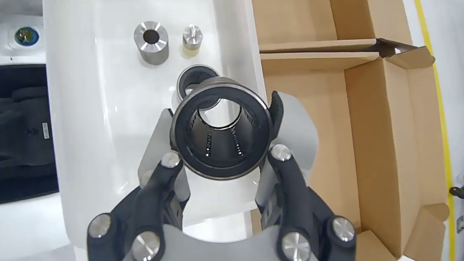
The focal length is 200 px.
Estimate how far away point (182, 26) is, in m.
0.29
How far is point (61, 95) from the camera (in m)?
0.17
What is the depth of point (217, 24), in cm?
30.0
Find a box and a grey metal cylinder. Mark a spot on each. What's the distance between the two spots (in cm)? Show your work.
Box: at (330, 16), depth: about 35.5 cm
Grey metal cylinder: at (150, 37), depth: about 23.6 cm
Offset across the image: about 28.9 cm
Depth offset = 35.5 - 23.6 = 11.9 cm
Straight-line distance = sqrt(offset across the image^2 + depth offset^2) = sqrt(28.9^2 + 11.9^2) = 31.3 cm
